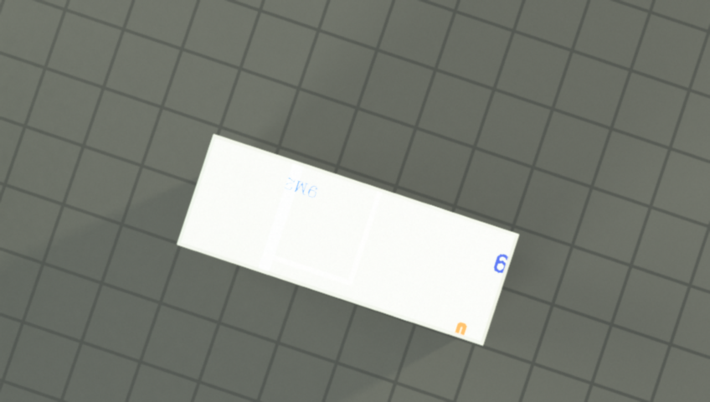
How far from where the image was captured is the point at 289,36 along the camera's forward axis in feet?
1.811

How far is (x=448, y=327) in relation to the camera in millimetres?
458

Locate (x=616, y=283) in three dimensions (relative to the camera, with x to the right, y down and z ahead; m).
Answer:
(0.069, 0.022, 0.549)

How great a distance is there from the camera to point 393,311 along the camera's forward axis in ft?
1.502

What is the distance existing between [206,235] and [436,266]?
51mm

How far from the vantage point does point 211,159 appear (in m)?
0.459

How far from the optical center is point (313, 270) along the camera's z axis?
458 mm

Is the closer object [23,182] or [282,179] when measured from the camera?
[282,179]

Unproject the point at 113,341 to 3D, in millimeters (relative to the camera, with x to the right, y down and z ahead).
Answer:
(-64, 37, 549)

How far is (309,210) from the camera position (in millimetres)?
459

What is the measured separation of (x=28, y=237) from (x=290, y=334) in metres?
0.074

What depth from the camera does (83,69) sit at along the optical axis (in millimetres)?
552

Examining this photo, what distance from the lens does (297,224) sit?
18.06 inches

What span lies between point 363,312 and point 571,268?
5.6 cm

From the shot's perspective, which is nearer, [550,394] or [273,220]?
[273,220]

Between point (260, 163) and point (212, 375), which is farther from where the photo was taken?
point (212, 375)
